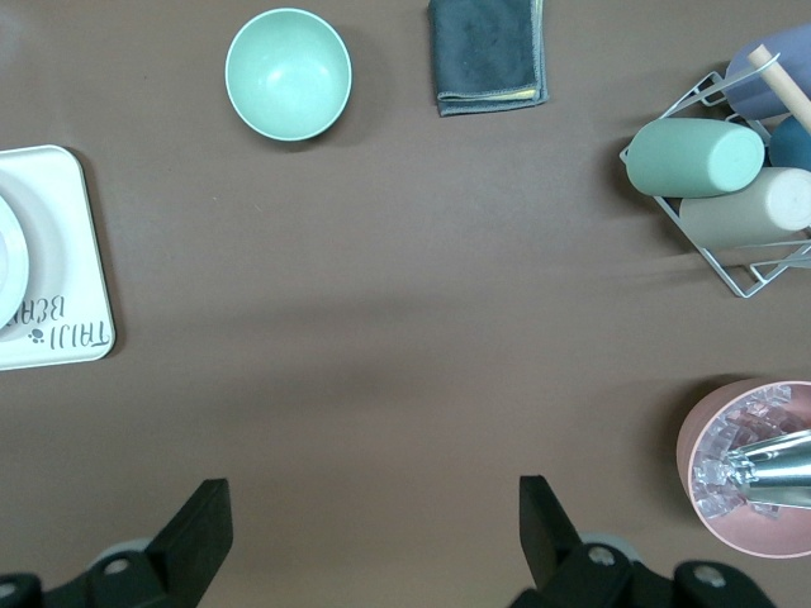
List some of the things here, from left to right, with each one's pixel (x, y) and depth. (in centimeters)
1. white plate: [14, 256], 58.4 cm
2. white tray: [63, 316], 61.7 cm
3. mint green bowl: [289, 74], 55.5 cm
4. blue cloth: [488, 56], 54.4 cm
5. mint green cup: [672, 157], 44.8 cm
6. clear ice cube: [708, 506], 55.3 cm
7. clear ice cube: [715, 473], 54.9 cm
8. clear ice cube: [716, 441], 54.7 cm
9. clear ice cube: [744, 436], 55.6 cm
10. white wire rack: [745, 271], 57.1 cm
11. pink bowl: [749, 532], 55.3 cm
12. blue cup: [753, 98], 47.1 cm
13. clear ice cube: [771, 511], 56.0 cm
14. metal scoop: [777, 470], 52.2 cm
15. clear ice cube: [777, 394], 55.4 cm
16. wooden stick: [779, 81], 39.1 cm

